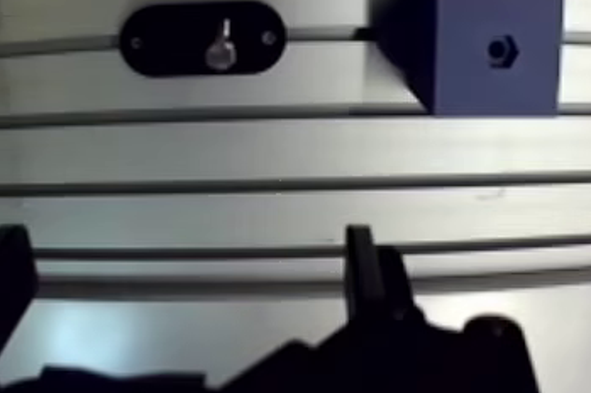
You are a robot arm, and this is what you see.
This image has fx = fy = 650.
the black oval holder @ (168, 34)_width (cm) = 4
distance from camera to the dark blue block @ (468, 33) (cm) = 33
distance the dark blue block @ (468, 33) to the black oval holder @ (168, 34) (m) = 0.18
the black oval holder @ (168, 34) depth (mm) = 389
